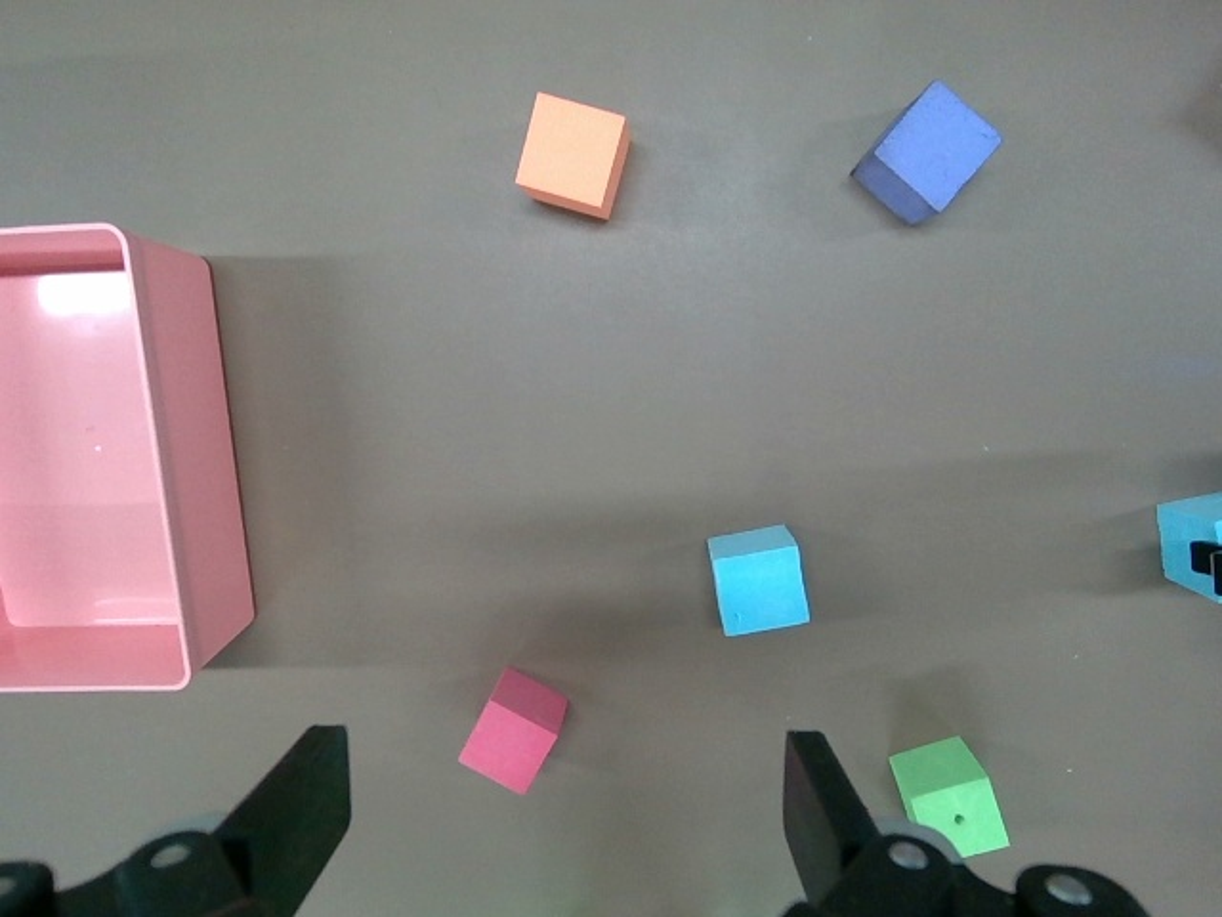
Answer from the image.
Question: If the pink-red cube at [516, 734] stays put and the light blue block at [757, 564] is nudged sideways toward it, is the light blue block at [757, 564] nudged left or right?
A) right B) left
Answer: B

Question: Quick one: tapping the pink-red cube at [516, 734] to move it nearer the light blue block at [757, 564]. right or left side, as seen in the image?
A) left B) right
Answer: A

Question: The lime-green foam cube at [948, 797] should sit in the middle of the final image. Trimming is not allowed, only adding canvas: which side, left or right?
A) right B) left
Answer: A

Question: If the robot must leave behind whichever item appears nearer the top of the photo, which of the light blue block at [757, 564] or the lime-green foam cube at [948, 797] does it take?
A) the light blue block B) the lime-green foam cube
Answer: B

